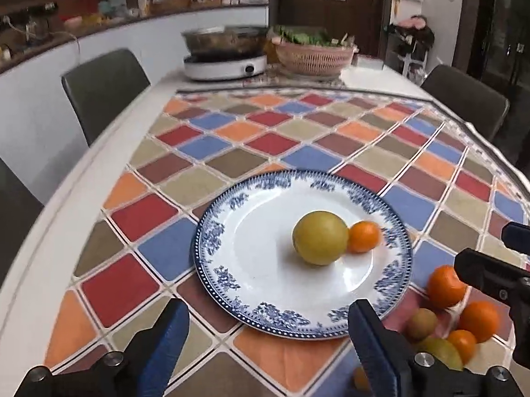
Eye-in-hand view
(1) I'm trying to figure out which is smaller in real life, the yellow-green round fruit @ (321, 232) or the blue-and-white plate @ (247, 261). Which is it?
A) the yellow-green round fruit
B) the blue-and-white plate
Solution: A
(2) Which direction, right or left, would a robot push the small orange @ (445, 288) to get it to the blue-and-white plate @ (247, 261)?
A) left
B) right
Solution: A
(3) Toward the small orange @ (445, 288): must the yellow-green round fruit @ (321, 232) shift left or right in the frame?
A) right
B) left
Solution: A
